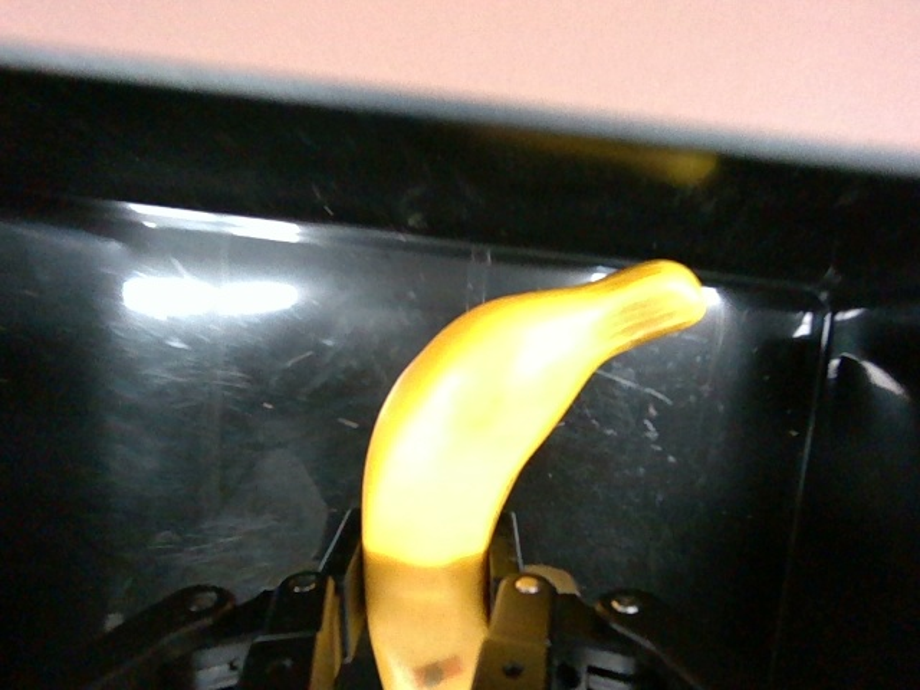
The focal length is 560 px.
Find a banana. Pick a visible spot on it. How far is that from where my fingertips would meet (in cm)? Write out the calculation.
Where the fingertips would meet: at (429, 561), depth ≈ 16.4 cm
Banana: at (493, 384), depth ≈ 12.7 cm
Forward = object depth - fingertip depth = 12.7 - 16.4 = -3.7 cm
Right of the fingertips ≈ 1.7 cm
Down from the fingertips ≈ -5.5 cm
Straight-line distance = √(forward² + right² + down²) = √((-3.7)² + 1.7² + (-5.5)²) = 6.8 cm
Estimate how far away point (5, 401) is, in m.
0.196
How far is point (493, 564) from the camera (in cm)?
13.2
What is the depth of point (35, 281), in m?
0.194
